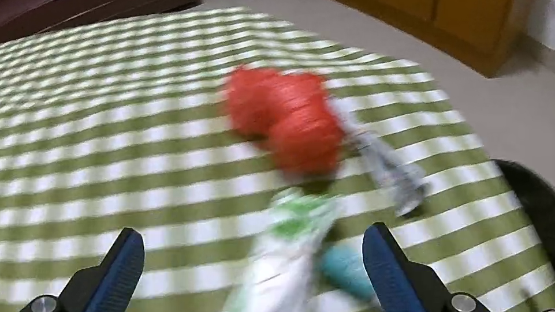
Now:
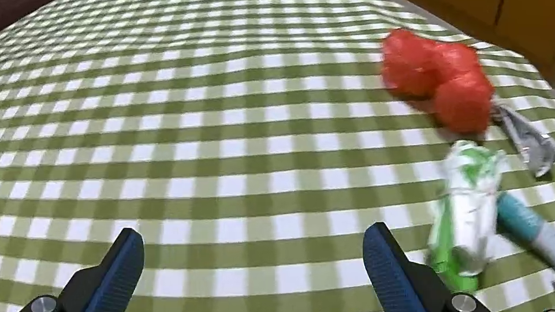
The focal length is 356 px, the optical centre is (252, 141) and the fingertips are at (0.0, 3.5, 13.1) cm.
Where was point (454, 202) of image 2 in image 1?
[255, 268]
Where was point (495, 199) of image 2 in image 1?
[312, 258]
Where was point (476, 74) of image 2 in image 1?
[316, 107]
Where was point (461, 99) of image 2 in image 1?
[294, 139]
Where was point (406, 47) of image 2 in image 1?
[244, 85]
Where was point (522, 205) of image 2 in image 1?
[356, 261]
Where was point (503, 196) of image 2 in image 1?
[329, 251]
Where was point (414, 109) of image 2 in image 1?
[257, 150]
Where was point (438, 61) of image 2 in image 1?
[271, 99]
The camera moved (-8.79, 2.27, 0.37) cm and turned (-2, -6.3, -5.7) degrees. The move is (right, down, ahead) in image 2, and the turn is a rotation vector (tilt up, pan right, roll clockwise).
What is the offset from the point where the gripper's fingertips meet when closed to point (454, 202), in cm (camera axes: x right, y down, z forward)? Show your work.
Match in image 1: (255, 268)
Lens distortion: too large to triangulate
Estimated depth ≈ 15.5 cm
Right of the camera ≈ 10.1 cm
Down from the camera ≈ 3.1 cm
From the fingertips = (right, down, depth) - fingertips = (10.1, 3.1, 15.5) - (0.0, 3.5, 13.1) = (10.1, -0.4, 2.4) cm
Would closing now pinch that exact spot? no
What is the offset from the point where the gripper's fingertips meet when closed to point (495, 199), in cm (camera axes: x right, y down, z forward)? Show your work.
Match in image 1: (312, 258)
Lens distortion: too large to triangulate
Estimated depth ≈ 14.7 cm
Right of the camera ≈ 12.3 cm
Down from the camera ≈ 2.9 cm
From the fingertips = (right, down, depth) - fingertips = (12.3, 2.9, 14.7) - (0.0, 3.5, 13.1) = (12.3, -0.6, 1.6) cm
Would closing now pinch that exact spot? no
